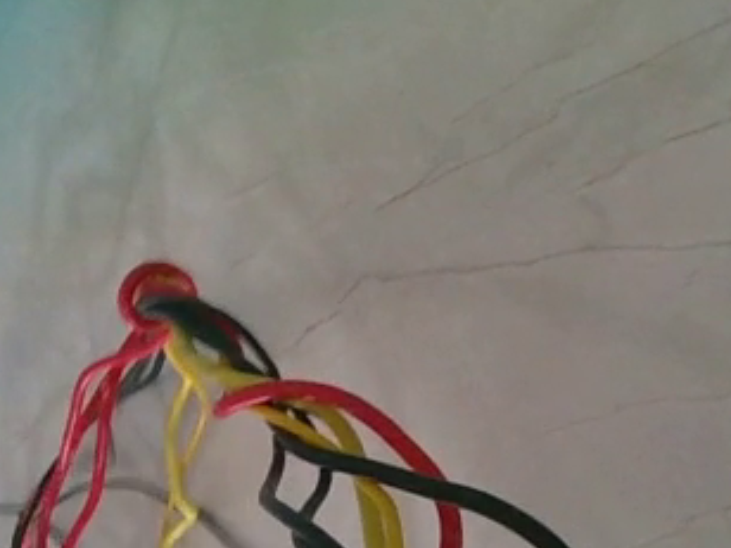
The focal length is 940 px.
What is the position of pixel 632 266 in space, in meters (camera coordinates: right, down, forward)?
(0.050, -0.001, 0.173)

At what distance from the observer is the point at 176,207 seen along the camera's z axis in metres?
0.26

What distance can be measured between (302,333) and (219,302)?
32mm

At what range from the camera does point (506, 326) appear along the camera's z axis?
19.2 cm

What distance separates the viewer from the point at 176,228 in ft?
0.86

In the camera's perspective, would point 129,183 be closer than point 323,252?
No

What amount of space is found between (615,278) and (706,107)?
3.5 centimetres

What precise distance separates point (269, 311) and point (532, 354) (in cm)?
7.8

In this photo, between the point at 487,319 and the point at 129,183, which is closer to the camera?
the point at 487,319

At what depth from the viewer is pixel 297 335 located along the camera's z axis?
232mm

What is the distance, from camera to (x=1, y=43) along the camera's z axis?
0.32 meters

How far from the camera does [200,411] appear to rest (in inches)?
10.18

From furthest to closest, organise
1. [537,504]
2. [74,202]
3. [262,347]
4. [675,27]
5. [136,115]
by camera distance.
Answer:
[74,202] > [136,115] > [262,347] > [537,504] > [675,27]

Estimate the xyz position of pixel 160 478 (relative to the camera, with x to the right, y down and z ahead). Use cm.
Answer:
(-6.0, 6.0, 27.1)

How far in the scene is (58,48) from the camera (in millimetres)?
299

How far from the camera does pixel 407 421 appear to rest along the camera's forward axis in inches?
8.26

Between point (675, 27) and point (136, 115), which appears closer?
point (675, 27)

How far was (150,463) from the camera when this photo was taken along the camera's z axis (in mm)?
275

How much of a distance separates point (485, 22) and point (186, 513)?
6.22 inches

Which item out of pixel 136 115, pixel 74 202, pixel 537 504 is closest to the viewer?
pixel 537 504

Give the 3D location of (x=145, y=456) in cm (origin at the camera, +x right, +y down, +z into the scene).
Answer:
(-6.5, 5.5, 27.6)

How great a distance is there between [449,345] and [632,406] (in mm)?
43

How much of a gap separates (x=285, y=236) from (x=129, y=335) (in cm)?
7.0
